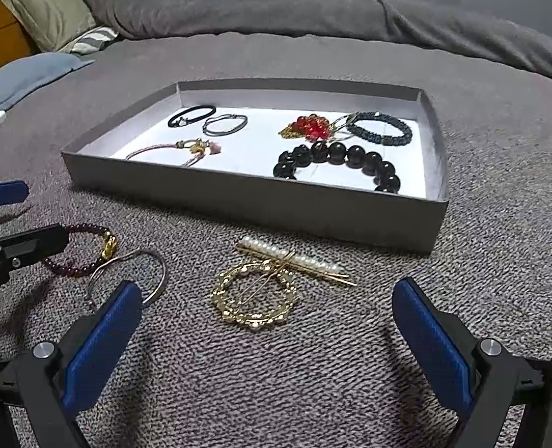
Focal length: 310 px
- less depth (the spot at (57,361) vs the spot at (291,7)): the spot at (57,361)
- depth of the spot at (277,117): 31.4 centimetres
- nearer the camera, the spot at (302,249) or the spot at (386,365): the spot at (386,365)
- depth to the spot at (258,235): 18.1 centimetres
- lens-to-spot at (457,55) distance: 54.4 centimetres
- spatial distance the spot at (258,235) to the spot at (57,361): 13.1 centimetres
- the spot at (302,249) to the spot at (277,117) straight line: 19.0 centimetres
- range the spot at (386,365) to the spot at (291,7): 83.4 centimetres
